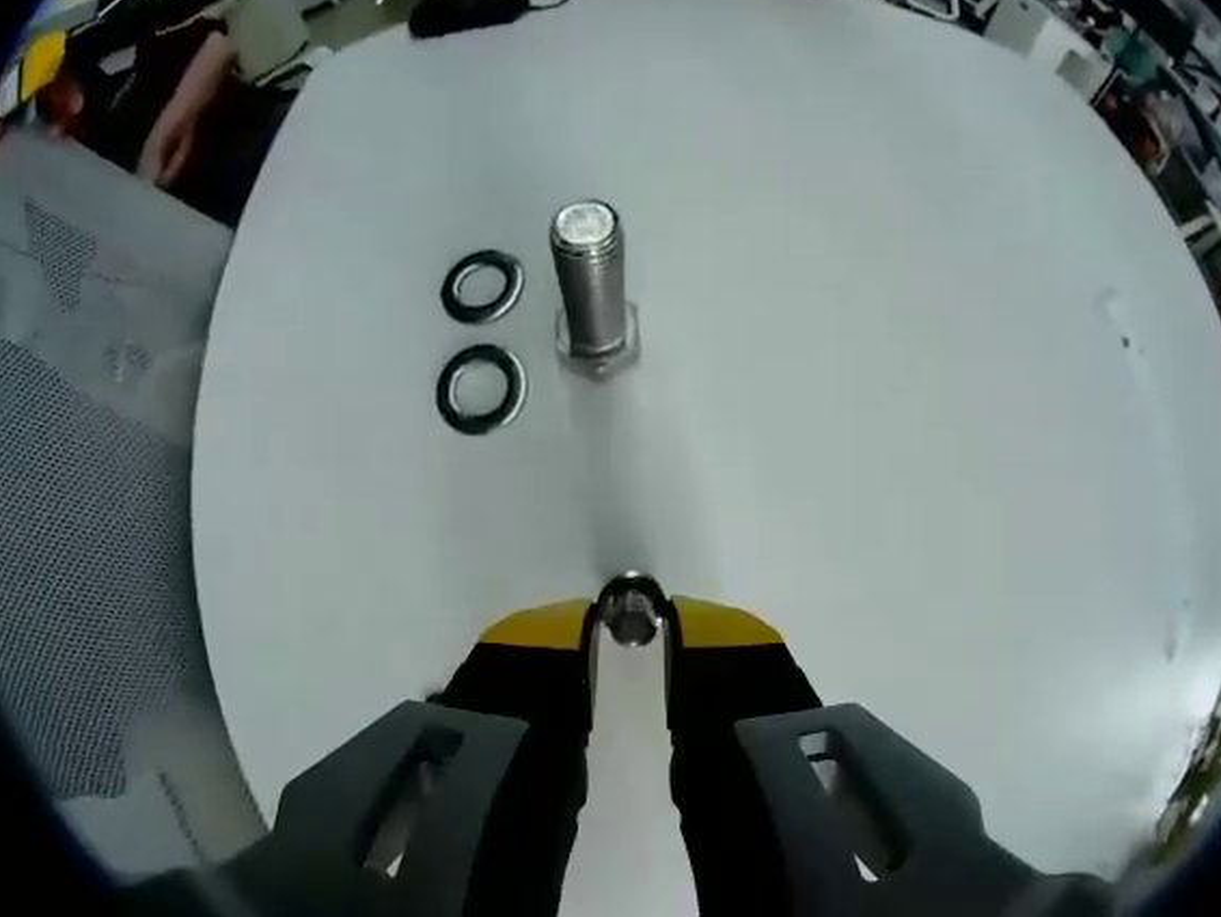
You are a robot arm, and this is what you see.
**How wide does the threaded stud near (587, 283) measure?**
1.8 centimeters

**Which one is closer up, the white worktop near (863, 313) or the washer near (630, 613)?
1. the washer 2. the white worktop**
1

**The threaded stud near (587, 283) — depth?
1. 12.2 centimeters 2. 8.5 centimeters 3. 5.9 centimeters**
1

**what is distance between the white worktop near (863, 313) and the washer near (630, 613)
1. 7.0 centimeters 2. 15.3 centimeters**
2

